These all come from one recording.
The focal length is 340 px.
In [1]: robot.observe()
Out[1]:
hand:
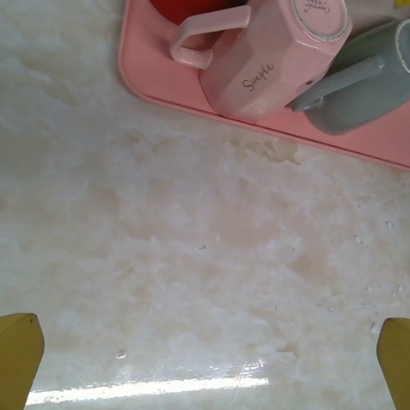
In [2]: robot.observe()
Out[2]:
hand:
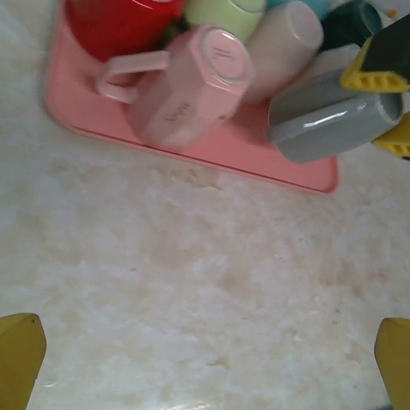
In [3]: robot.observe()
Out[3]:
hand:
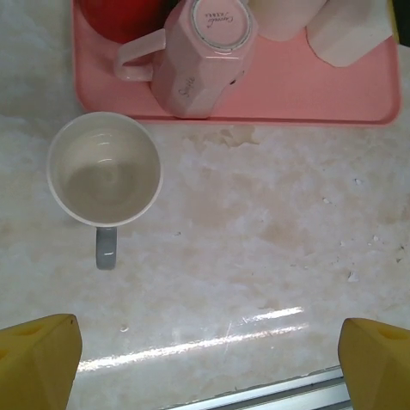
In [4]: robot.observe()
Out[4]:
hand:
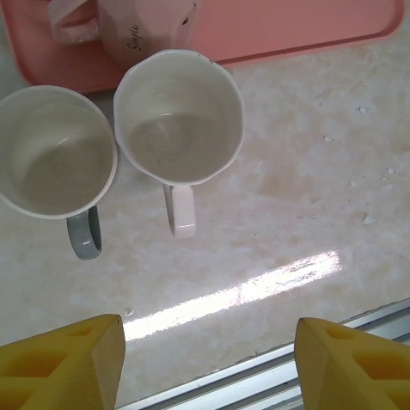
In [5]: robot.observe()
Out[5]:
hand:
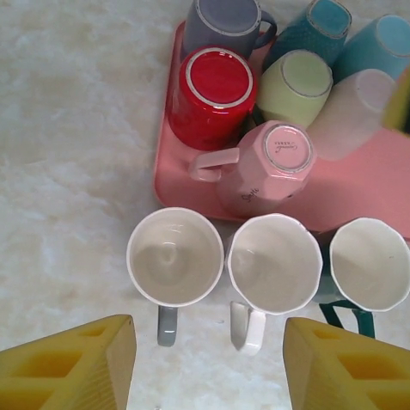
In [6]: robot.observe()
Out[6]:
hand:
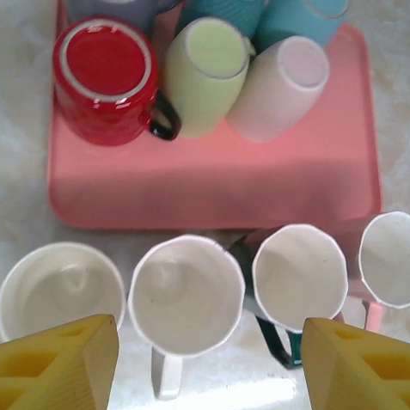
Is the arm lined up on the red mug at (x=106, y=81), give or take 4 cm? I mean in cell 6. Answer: No
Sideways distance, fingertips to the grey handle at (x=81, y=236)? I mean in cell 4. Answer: Close to 8.6 cm to the left.
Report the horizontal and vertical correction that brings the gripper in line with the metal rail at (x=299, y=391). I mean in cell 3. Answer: Just 10.2 cm to the right and 28.0 cm down.
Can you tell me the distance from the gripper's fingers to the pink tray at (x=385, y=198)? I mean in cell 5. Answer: It measures 42.7 cm.
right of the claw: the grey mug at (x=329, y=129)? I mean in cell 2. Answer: Yes
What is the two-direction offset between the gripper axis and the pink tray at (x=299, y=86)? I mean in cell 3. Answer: Correction is 10.4 cm to the right and 2.8 cm up.
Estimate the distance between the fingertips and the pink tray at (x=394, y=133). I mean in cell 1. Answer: Roughly 39.3 cm.
